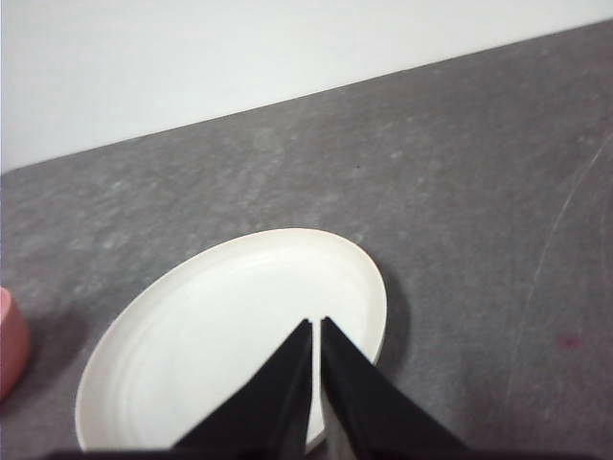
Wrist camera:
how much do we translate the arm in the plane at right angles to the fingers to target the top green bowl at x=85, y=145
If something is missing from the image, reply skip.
skip

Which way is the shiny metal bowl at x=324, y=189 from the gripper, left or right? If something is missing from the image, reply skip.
skip

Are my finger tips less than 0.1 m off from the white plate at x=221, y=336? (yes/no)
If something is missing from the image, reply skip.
No.

